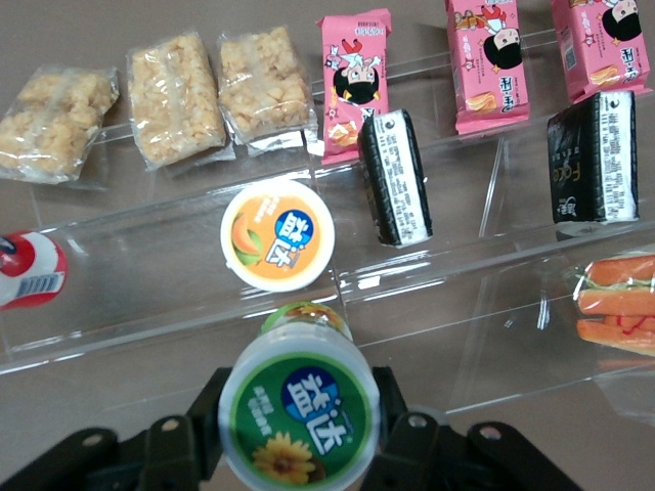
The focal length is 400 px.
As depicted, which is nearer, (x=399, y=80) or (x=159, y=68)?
(x=159, y=68)

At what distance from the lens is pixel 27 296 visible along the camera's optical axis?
0.231 metres

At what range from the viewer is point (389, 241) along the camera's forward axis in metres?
0.226

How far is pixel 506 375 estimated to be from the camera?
36.5 cm

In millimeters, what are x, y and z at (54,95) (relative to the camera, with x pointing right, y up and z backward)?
(-225, 122, -317)

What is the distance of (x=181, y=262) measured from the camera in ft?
1.164

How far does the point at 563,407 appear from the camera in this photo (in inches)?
14.49

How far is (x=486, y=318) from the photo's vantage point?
364 mm

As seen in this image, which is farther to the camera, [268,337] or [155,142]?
[155,142]

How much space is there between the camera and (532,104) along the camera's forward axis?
1.186 feet

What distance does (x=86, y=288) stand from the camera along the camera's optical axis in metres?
0.353

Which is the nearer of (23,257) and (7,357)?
(23,257)

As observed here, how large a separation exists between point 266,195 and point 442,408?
0.283m

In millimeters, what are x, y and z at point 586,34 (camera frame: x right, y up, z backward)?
(193, 160, -295)

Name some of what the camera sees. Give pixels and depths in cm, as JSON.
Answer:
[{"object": "green gum", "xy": [299, 413], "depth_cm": 12.2}, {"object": "orange-lidded bottle", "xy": [277, 236], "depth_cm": 18.7}, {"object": "red bottle", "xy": [27, 271], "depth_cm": 22.7}]

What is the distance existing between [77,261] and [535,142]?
43.2 centimetres

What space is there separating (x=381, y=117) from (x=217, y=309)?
0.757 ft

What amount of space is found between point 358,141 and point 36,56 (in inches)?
12.60
